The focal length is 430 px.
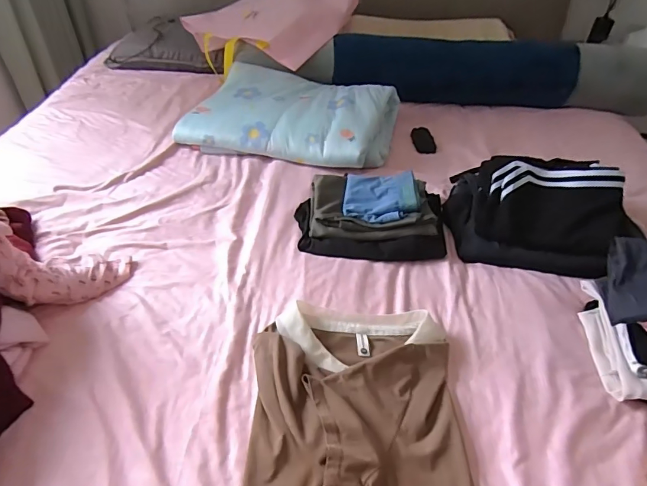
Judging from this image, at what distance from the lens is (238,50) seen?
1298 mm

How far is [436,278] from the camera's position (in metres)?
0.78

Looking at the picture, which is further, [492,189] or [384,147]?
[384,147]

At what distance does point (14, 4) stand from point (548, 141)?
1.88 metres

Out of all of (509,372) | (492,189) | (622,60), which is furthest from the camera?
(622,60)

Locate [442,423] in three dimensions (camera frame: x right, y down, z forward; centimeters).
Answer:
(15.5, 23.7, 56.6)

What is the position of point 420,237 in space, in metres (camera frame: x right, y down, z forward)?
(0.182, -0.011, 0.819)

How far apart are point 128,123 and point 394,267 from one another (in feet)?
3.00

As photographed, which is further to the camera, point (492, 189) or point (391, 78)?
point (391, 78)

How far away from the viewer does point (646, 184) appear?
3.460ft

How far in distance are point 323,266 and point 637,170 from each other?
2.791ft

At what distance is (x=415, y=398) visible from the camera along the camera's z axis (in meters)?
0.59

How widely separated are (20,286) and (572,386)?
2.748 ft

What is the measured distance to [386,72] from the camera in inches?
54.02

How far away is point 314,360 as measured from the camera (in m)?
0.62

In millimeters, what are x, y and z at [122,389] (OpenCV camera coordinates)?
(-285, 208, 593)

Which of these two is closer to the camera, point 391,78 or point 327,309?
point 327,309

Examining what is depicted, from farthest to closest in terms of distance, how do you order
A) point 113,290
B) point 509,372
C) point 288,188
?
point 288,188 > point 113,290 > point 509,372

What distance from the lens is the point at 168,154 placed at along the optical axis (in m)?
1.12

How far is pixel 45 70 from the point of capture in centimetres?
173.5

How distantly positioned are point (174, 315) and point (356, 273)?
0.32m

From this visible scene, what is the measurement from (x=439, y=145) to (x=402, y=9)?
100.0 cm

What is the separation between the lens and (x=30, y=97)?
68.88 inches
